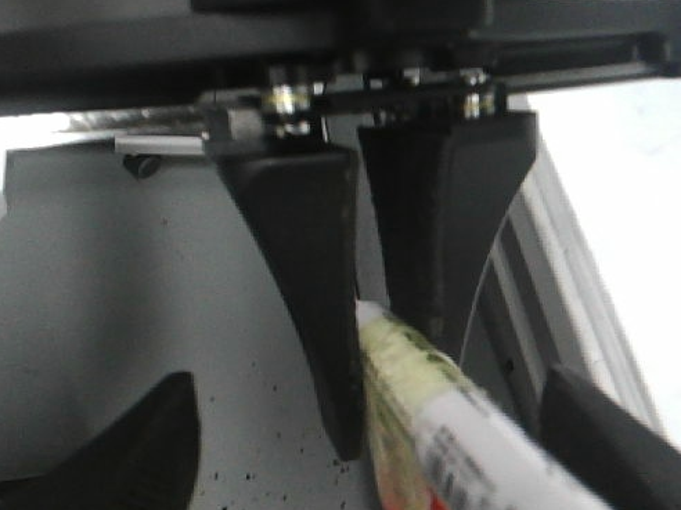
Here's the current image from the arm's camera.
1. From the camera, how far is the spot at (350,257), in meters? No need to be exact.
around 0.13 meters
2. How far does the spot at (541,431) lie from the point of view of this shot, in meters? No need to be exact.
around 0.11 meters
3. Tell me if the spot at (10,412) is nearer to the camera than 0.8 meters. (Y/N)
N
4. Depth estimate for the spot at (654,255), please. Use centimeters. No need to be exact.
around 29 centimeters
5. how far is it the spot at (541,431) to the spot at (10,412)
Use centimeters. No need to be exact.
around 115 centimeters
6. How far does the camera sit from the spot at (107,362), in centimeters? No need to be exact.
around 118 centimeters
